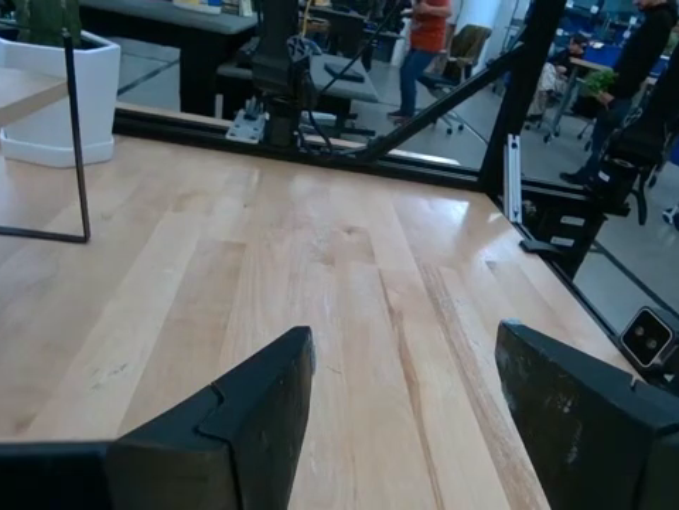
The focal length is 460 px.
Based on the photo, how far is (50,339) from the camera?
0.327 m

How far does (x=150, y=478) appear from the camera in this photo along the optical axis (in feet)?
0.138

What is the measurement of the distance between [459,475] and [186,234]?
349 millimetres

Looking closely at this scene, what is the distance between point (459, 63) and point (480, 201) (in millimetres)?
4503

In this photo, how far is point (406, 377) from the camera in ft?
1.170

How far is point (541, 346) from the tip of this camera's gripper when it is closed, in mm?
33

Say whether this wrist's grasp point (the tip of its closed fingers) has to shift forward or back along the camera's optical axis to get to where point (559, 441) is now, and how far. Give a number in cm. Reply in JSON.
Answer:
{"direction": "back", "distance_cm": 3.1}

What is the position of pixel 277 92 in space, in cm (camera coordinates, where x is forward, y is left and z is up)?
(70.7, 9.3, 24.8)

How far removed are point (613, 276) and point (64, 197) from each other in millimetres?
2977

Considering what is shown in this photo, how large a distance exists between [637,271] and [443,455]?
3.183 metres

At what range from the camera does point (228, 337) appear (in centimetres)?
36.0

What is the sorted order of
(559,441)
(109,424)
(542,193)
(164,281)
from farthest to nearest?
(542,193) > (164,281) > (109,424) > (559,441)

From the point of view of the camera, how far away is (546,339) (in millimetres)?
91

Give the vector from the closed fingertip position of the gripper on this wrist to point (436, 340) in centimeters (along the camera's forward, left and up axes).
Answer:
(29.6, -7.2, -5.6)

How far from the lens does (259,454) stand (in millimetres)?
70

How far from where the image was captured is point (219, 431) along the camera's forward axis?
2.39 inches

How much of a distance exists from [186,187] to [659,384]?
0.558 metres

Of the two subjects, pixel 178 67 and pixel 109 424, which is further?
pixel 178 67

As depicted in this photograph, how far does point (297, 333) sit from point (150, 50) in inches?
42.91

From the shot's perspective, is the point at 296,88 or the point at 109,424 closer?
the point at 109,424

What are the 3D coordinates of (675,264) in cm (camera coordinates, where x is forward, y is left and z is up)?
(309.3, -236.5, -6.4)

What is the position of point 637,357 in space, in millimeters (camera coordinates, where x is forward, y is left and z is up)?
(415, -281, -97)

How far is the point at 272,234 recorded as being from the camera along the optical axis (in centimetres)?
52.0

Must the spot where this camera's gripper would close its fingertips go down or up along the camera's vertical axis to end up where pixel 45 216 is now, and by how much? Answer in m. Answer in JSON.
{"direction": "up", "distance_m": 0.059}

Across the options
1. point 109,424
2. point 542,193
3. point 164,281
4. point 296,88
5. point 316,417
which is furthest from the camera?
point 542,193

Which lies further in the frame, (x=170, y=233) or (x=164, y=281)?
(x=170, y=233)

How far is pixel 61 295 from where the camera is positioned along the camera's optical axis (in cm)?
36.9
